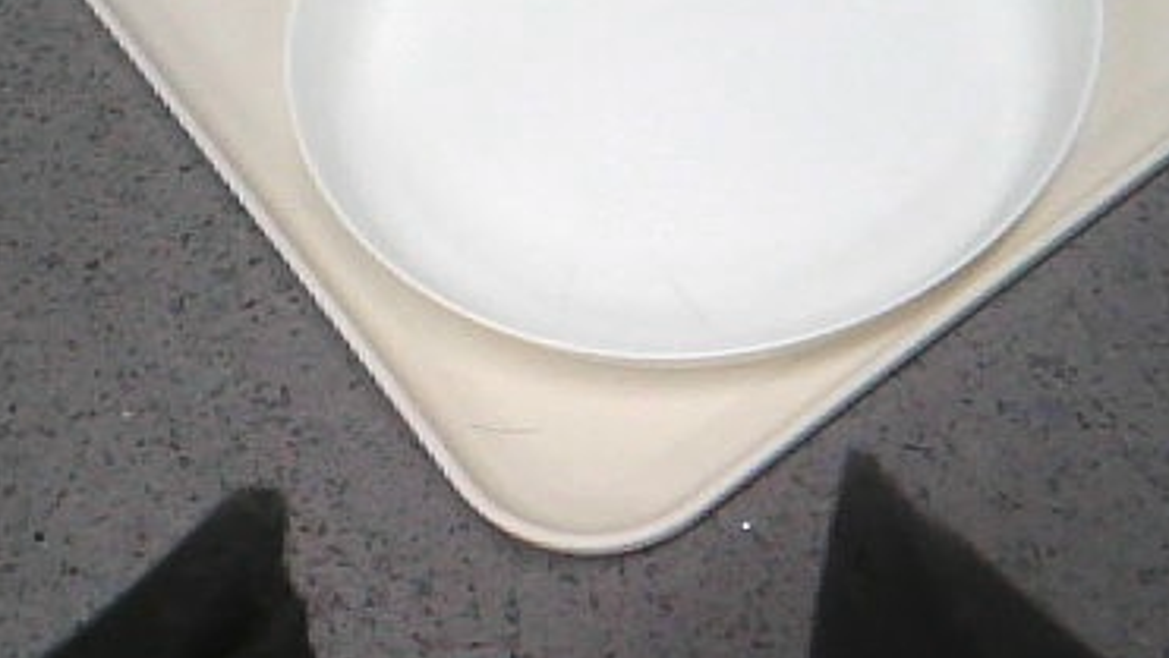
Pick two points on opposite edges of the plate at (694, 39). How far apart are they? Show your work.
Actual size: about 18.1 cm
Edge pixels: (288, 44), (1098, 44)
Size in the image = 1098 - 288 = 810 px
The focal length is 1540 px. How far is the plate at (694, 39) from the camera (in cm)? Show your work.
Depth = focal length * actual size / size in the image = 1540 * 18.1 / 810 = 34.4 cm
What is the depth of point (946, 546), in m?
0.105
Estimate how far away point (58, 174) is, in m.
0.372
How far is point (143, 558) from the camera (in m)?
0.316
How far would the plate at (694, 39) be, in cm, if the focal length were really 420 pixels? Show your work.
Depth = focal length * actual size / size in the image = 420 * 18.1 / 810 = 9.4 cm
